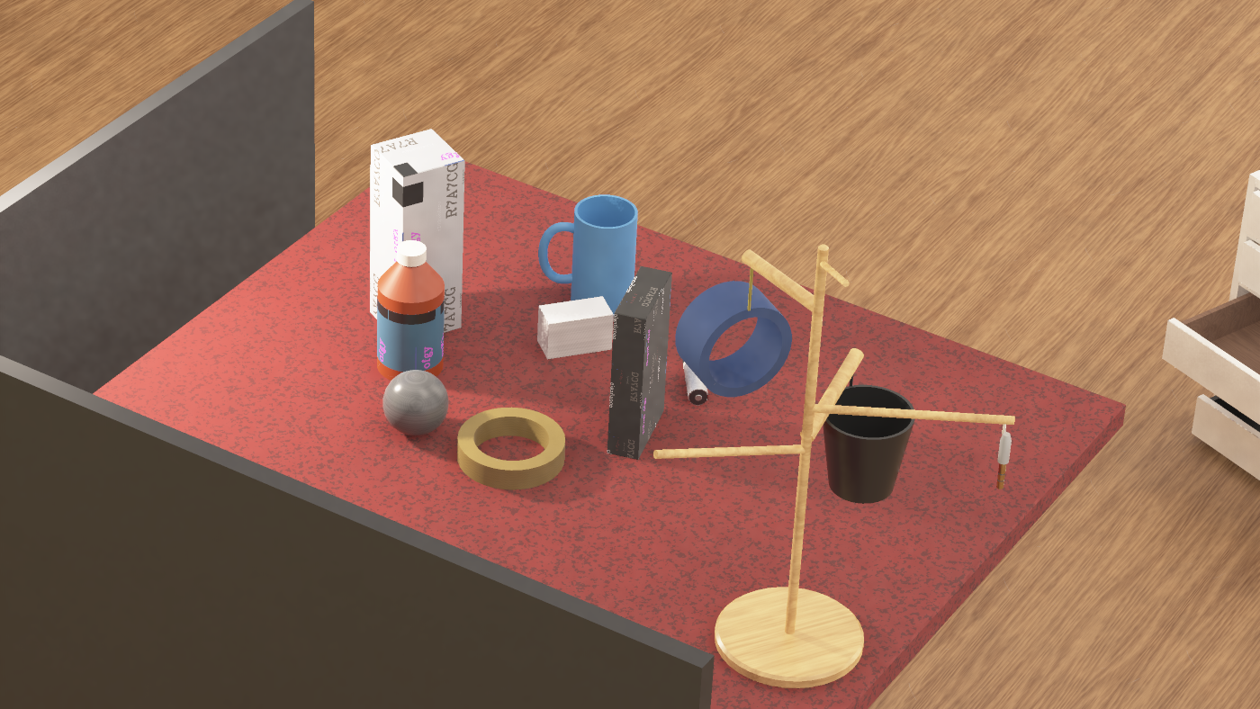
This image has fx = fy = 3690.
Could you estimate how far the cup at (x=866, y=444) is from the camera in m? ~3.36 metres
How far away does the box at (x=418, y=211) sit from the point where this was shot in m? ~3.79 metres
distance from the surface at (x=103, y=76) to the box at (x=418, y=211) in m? ~2.41 metres
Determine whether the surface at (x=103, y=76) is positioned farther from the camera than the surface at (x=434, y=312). Yes
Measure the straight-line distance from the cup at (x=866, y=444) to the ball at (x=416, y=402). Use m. ~0.55 metres
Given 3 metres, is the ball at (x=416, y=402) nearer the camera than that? No
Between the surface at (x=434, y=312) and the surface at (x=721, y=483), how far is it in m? ~0.35 metres
